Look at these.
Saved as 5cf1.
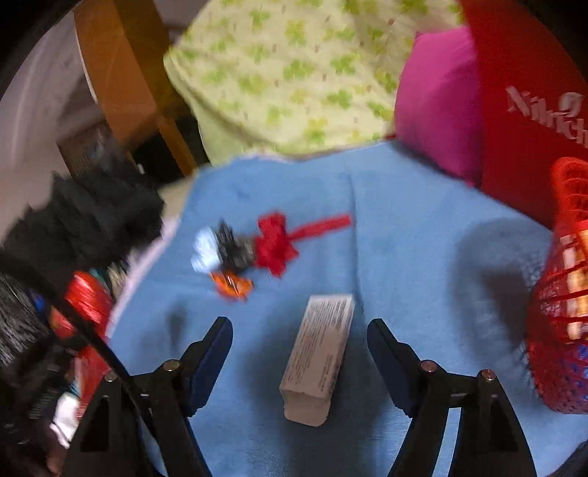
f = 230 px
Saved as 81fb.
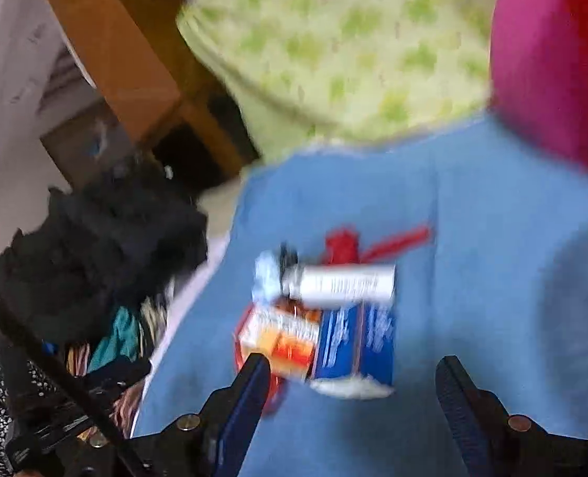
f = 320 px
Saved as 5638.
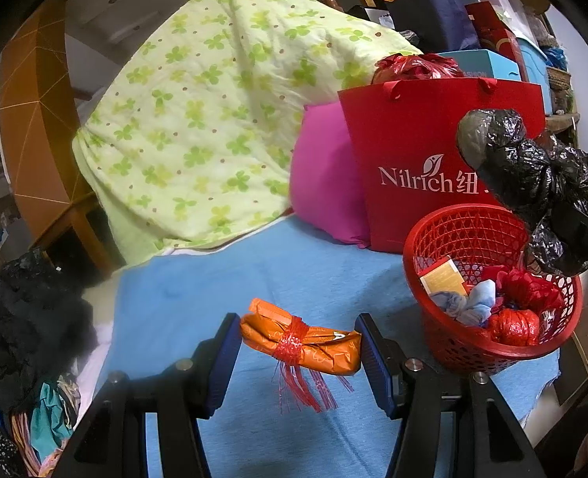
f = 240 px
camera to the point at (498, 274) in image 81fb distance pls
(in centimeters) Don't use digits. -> twenty-six centimetres
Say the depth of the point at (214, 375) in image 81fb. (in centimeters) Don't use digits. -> forty-two centimetres
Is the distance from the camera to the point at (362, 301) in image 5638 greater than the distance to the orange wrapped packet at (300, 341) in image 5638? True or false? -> true
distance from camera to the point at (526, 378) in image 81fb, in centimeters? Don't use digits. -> seventeen centimetres
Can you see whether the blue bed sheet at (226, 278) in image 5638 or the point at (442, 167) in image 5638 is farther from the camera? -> the blue bed sheet at (226, 278) in image 5638
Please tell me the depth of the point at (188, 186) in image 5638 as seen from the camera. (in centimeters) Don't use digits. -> ninety-three centimetres
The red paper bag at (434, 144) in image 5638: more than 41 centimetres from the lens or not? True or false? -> false
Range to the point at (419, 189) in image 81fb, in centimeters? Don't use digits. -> forty-seven centimetres
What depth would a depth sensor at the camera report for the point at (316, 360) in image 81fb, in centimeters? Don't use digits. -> twenty-eight centimetres
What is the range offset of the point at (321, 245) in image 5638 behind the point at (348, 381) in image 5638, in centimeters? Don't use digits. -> thirty-two centimetres
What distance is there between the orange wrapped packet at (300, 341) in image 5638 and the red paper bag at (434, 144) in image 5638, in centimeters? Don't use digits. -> thirty centimetres
